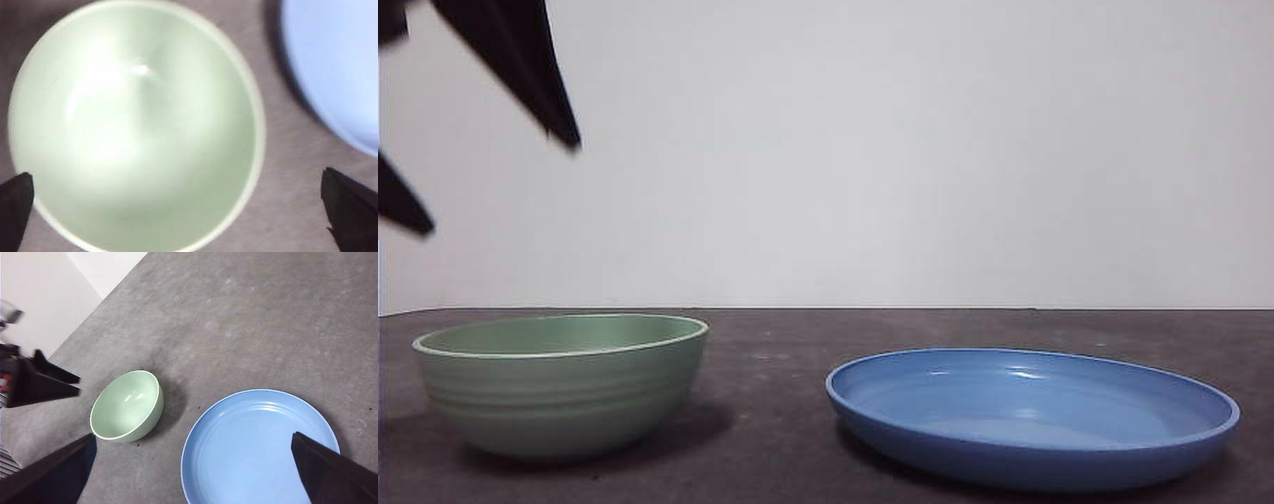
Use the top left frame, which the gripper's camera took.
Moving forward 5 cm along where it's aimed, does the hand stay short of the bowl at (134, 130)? Yes
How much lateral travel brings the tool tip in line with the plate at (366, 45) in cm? Right 16.4 cm
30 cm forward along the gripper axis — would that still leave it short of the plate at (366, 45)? No
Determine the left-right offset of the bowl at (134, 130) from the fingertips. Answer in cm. Left 3.0 cm
